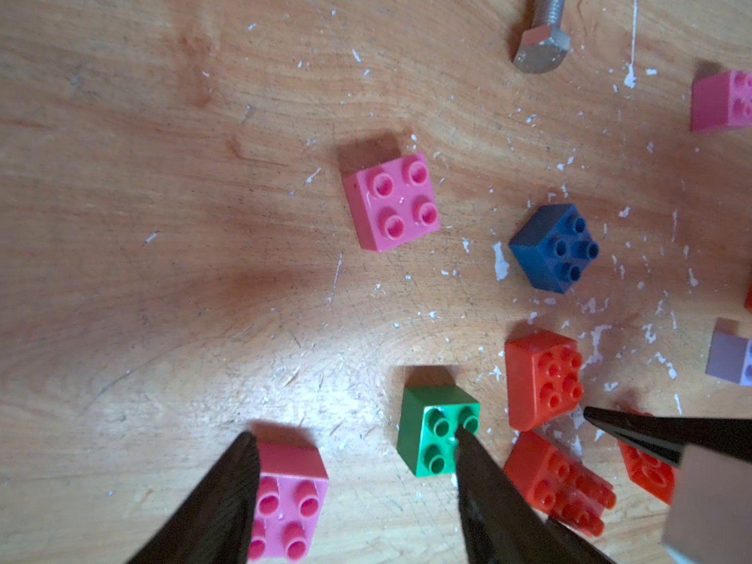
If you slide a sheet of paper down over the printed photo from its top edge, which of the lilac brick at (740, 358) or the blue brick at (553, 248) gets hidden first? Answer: the blue brick
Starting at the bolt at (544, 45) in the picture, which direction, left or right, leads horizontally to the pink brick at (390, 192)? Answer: left
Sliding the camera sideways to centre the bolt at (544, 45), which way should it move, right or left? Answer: right
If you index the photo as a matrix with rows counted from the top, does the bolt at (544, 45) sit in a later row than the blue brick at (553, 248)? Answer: no
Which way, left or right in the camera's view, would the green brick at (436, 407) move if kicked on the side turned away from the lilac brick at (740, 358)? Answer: right
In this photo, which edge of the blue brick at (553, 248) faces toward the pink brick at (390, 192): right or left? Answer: left
